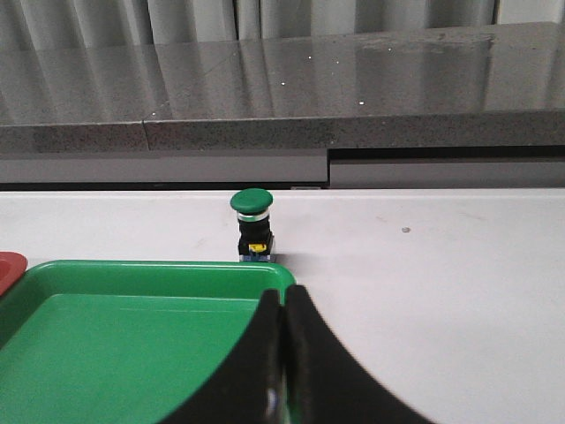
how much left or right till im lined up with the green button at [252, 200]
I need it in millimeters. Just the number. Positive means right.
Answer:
-29
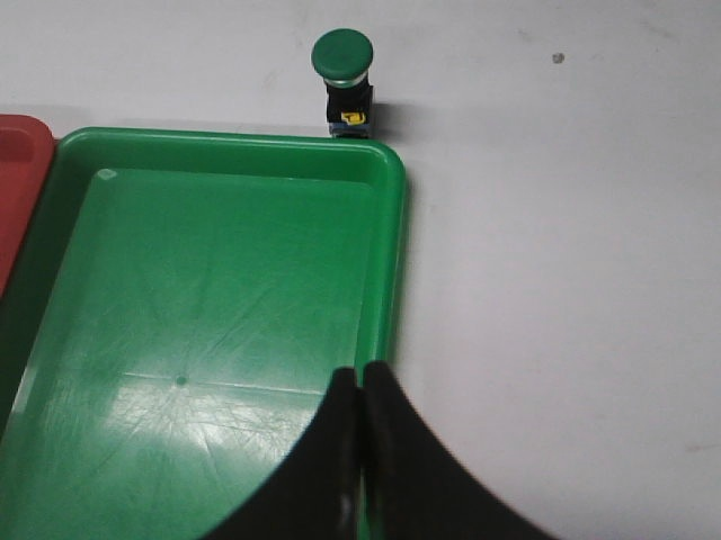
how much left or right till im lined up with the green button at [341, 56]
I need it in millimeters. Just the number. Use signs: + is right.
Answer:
-14
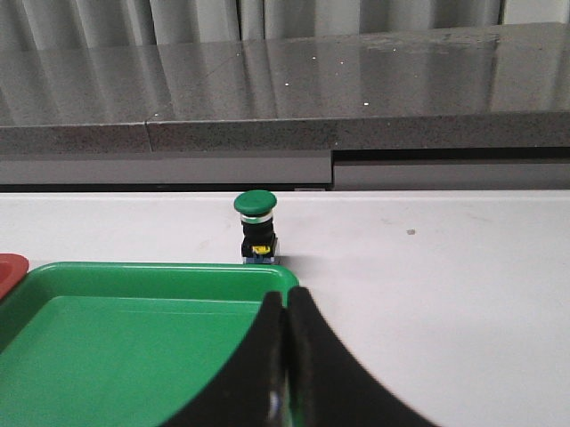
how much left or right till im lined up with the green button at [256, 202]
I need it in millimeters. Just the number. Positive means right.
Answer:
-28
